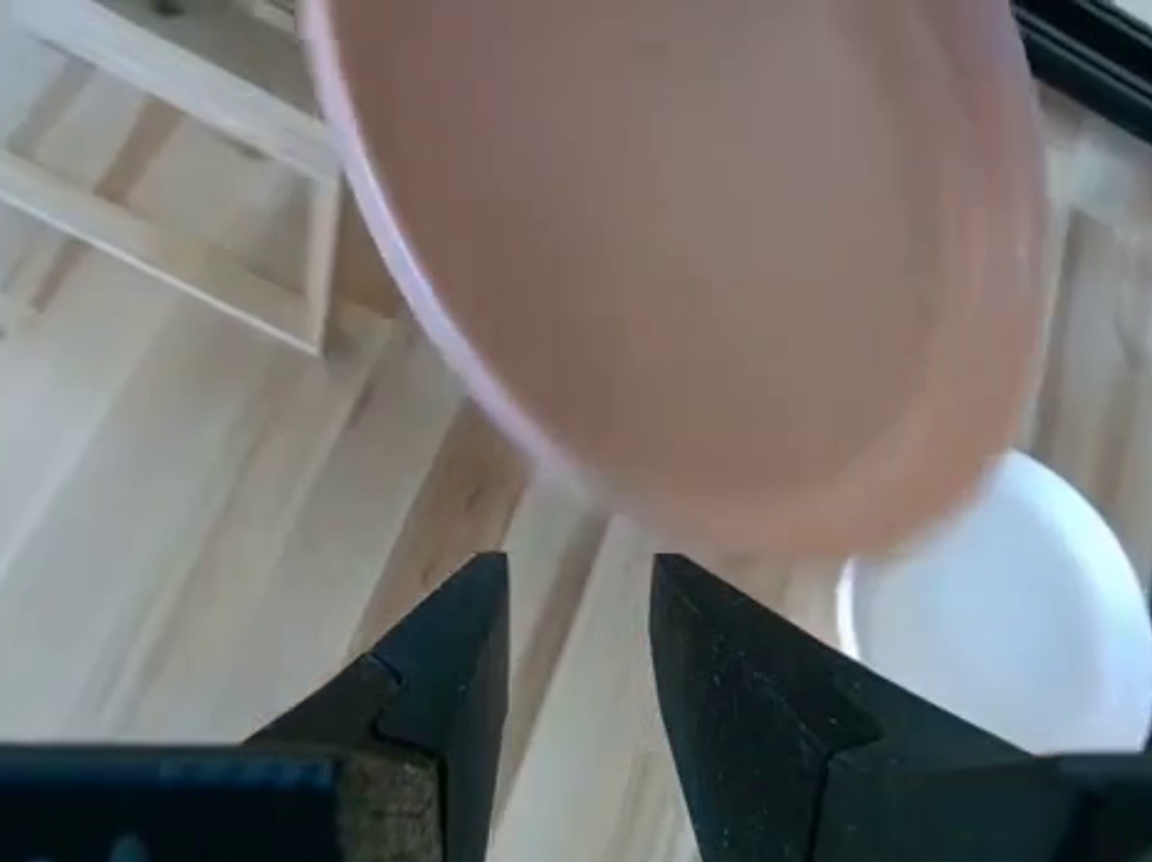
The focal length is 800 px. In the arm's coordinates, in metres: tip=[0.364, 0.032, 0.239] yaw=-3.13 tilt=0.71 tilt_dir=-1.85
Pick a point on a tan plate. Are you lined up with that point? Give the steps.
Tan plate: at (700, 196)
Spot straight below the gripper: (401, 678)
Offset right in the picture ≈ 0.038 m
Offset up in the picture ≈ 0.092 m
Picture right, in the arm's axes = (cos(yaw), sin(yaw)) = (cos(-3.13), sin(-3.13)) = (-1.000, -0.012)
Picture up, in the arm's axes = (-sin(yaw), cos(yaw)) = (0.012, -1.000)
Move = offset right × picture right + offset up × picture up = 0.038 × (-1.000, -0.012) + 0.092 × (0.012, -1.000) = (-0.037, -0.092) m
New position = tip + move = (0.364, 0.032) + (-0.037, -0.092) = (0.327, -0.060) m
Distance to move = √((-0.037)² + (-0.092)²) = 0.099 m
Lined up (within 0.02 m)? 0.099 ≥ 0.02, so no
